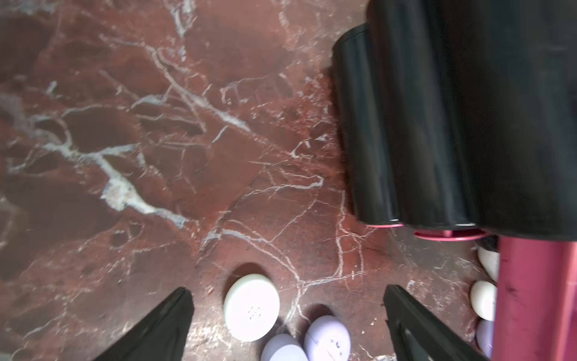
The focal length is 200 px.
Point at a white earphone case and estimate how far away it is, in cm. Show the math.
Pixel: (251, 307)
Edges: (223, 309), (279, 306)
Apparent span = sqrt((279 - 223)^2 + (309 - 306)^2) = 56 px
Actual span ≈ 4.9 cm
Depth = focal length * actual span / apparent span = 200 * 4.9 / 56 = 17.5 cm
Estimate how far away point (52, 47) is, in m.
0.16
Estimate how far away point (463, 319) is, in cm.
29.7
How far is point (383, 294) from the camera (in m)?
0.25
